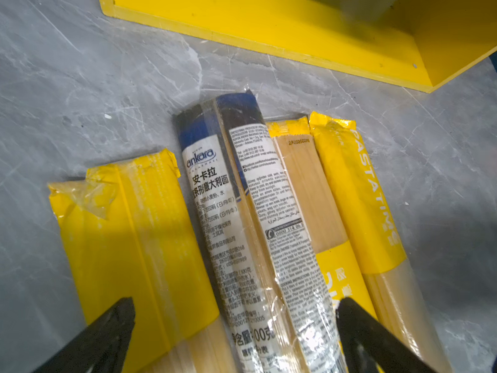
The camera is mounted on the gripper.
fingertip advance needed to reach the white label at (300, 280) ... 4.9 cm.
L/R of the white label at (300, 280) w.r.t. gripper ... Right.
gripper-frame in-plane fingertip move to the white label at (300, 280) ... Right: 4.8 cm and down: 3.7 cm.
